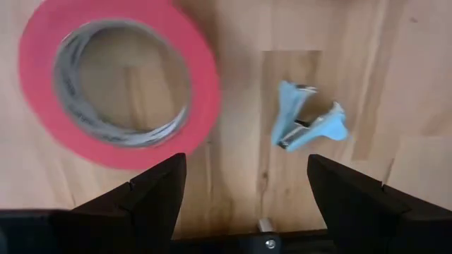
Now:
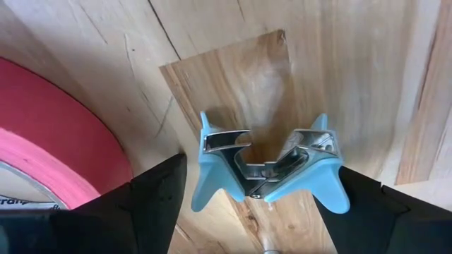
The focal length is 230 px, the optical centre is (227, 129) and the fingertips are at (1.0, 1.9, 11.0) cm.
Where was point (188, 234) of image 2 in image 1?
[214, 186]
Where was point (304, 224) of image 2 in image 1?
[296, 189]
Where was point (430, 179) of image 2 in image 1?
[368, 159]
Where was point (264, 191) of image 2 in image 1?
[294, 137]
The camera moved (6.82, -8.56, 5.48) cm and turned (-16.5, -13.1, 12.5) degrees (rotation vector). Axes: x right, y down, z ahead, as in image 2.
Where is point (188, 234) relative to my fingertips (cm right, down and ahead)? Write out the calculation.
In image 1: (214, 186)
Lens distortion: small
Without the rotation = (214, 186) rotated by (16.5, 13.1, -12.5) degrees = (272, 115)
Disparity in y = 115 - 234 = -119 px
Pixels from centre = 115 - 129 = -14 px
Depth = (focal length * move down - pixels from centre * move ahead) / disparity = (230 * (-8.56) - (-14) * 5.48) / (-119) = (-1968.8 - (-76.72)) / (-119) = -1892.08 / (-119) = 15.9 cm
Right of the camera = (x - centre x) * depth / focal length = (188 - 227) * 15.9 / 230 = -2.7 cm
Down from the camera = (y - centre y) * depth / focal length = (234 - 129) * 15.9 / 230 = 7.3 cm
From the fingertips = (right, down, depth) - fingertips = (-2.7, 7.3, 15.9) - (1.0, 1.9, 11.0) = (-3.7, 5.4, 4.9) cm
Between the fingers? no
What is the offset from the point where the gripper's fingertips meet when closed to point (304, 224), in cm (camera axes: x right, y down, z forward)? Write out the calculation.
In image 1: (296, 189)
Lens distortion: small
Without the rotation = (296, 189) rotated by (16.5, 13.1, -12.5) degrees = (361, 101)
Disparity in y = 101 - 224 = -123 px
Pixels from centre = 101 - 129 = -28 px
Depth = (focal length * move down - pixels from centre * move ahead) / disparity = (230 * (-8.56) - (-28) * 5.48) / (-123) = (-1968.8 - (-153.44)) / (-123) = -1815.36 / (-123) = 14.8 cm
Right of the camera = (x - centre x) * depth / focal length = (304 - 227) * 14.8 / 230 = 5.0 cm
Down from the camera = (y - centre y) * depth / focal length = (224 - 129) * 14.8 / 230 = 6.1 cm
From the fingertips = (right, down, depth) - fingertips = (5.0, 6.1, 14.8) - (1.0, 1.9, 11.0) = (4.0, 4.2, 3.8) cm
Between the fingers? no
